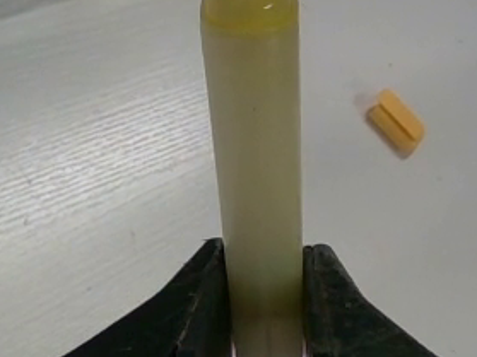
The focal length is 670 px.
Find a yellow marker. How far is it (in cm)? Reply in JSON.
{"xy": [250, 0], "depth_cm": 8.8}
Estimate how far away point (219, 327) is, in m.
0.095
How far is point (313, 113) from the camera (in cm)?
44.9
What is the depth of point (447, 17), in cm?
54.5
